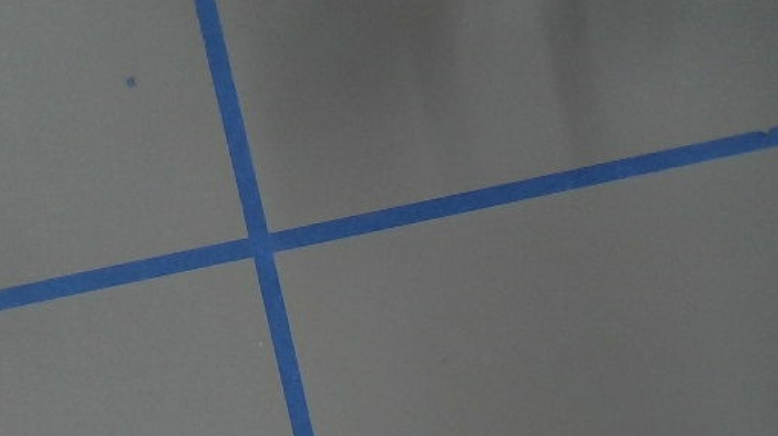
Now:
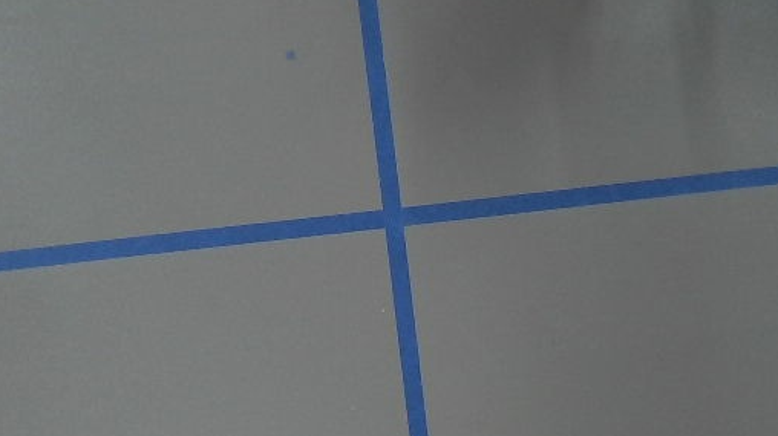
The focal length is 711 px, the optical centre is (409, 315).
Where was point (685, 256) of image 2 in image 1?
[574, 255]
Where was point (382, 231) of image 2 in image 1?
[250, 261]
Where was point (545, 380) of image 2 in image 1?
[440, 399]
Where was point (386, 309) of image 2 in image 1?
[263, 342]
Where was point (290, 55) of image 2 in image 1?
[129, 81]
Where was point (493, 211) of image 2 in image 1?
[367, 228]
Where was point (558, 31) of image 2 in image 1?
[416, 28]
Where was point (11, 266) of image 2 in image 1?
out of view
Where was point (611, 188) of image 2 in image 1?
[490, 192]
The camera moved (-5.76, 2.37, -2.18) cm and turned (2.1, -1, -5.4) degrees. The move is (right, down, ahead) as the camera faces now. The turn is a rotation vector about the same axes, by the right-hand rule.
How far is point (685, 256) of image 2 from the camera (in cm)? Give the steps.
Match in image 1: (574, 255)
Lens distortion: small
Corrected for the turn = (574, 255) rotated by (-2.1, 1, 5.4) degrees = (590, 297)
Disparity in x = 590 - 685 = -95 px
Pixels from centre = 590 - 409 = 181 px
Depth = (focal length × move right - pixels from centre × move ahead) / disparity = (711 × (-5.76) - 181 × (-2.18)) / (-95) = (-4095.36 - (-394.58)) / (-95) = -3700.78 / (-95) = 39.0 cm
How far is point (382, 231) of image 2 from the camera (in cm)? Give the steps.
Match in image 1: (250, 261)
Lens distortion: small
Corrected for the turn = (250, 261) rotated by (-2.1, 1, 5.4) degrees = (268, 273)
Disparity in x = 268 - 382 = -114 px
Pixels from centre = 268 - 409 = -141 px
Depth = (focal length × move right - pixels from centre × move ahead) / disparity = (711 × (-5.76) - (-141) × (-2.18)) / (-114) = (-4095.36 - 307.38) / (-114) = -4402.74 / (-114) = 38.6 cm
